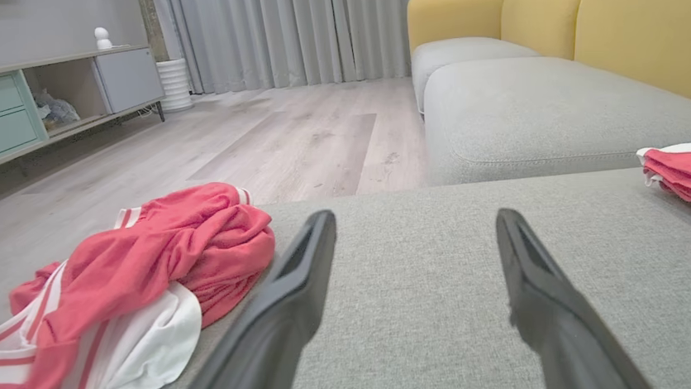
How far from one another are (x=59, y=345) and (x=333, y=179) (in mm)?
1322

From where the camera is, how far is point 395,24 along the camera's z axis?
11.459 ft

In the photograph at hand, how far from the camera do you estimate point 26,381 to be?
22.3 centimetres

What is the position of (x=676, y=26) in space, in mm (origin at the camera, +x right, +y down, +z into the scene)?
(802, -414, 846)

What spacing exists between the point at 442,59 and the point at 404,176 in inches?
26.30

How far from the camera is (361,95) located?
3.012m

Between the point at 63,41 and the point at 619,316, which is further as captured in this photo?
the point at 63,41

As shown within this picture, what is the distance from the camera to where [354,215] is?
0.407 meters

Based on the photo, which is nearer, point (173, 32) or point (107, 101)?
point (107, 101)

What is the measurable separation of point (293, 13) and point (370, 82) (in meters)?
0.887

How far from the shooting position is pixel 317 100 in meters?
3.008

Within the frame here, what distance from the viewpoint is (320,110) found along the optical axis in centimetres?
267.8

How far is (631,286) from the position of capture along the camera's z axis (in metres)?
0.232

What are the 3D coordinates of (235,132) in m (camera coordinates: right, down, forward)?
(-0.611, -0.357, 2.427)

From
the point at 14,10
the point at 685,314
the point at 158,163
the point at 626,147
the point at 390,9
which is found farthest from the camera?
the point at 390,9

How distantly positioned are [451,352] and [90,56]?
267.5 cm

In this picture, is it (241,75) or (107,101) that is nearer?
(107,101)

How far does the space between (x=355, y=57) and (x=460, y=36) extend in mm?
1229

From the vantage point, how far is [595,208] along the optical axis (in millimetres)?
327

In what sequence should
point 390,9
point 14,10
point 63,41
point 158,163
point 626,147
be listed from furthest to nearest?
point 390,9 > point 63,41 > point 14,10 > point 158,163 > point 626,147

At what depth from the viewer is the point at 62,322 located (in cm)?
24.6

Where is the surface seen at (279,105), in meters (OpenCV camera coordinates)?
(-0.455, -0.635, 2.990)

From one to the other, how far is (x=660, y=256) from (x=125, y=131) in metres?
3.073
